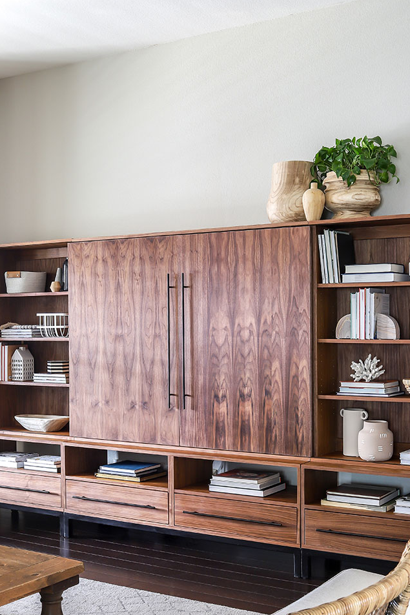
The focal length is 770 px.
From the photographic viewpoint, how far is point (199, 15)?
458 cm

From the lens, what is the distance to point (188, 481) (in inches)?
175

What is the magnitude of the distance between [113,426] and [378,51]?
2.66 m

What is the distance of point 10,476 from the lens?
5.03 metres

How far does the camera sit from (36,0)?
4.33m

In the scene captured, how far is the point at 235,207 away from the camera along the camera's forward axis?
4760 millimetres

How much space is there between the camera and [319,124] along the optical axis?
4460 mm

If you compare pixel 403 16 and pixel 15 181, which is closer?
pixel 403 16

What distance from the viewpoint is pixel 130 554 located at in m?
4.35

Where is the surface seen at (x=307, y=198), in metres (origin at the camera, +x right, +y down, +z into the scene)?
(0.55, -0.58, 4.11)

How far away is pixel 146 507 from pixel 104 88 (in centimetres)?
284

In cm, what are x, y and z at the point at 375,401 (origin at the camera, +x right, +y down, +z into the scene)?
(91, 50, 407)

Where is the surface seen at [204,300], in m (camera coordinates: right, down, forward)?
(0.00, -0.04, 4.37)

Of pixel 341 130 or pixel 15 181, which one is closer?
pixel 341 130

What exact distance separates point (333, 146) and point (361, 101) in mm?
284

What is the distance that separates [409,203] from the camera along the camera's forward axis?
4.17m

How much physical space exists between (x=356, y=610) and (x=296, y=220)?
314cm

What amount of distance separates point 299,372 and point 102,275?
1.45 m

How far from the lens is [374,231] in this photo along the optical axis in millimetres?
4173

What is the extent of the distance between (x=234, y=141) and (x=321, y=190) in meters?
0.81

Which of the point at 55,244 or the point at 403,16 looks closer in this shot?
the point at 403,16
